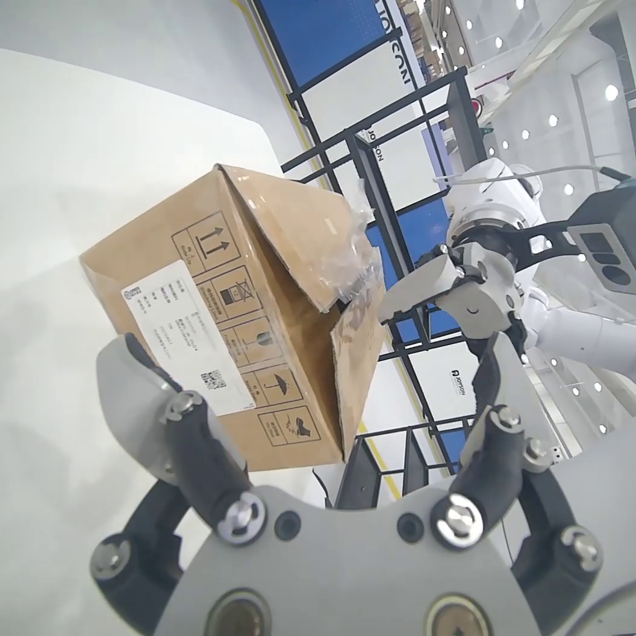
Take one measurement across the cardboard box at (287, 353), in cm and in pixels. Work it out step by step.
Real size ≈ 22.3 cm
Opposite edges: (181, 190), (349, 448)
Apparent size = √((349 - 181)² + (448 - 190)²) = 308 px
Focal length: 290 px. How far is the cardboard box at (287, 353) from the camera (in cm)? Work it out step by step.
Distance from the camera = focal length · real size / apparent size = 290 · 22.3 / 308 = 21.0 cm
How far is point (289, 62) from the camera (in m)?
2.484
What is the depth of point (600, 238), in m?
0.168
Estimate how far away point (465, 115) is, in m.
0.760
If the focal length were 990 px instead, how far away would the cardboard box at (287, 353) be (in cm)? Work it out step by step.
Distance from the camera = focal length · real size / apparent size = 990 · 22.3 / 308 = 71.7 cm
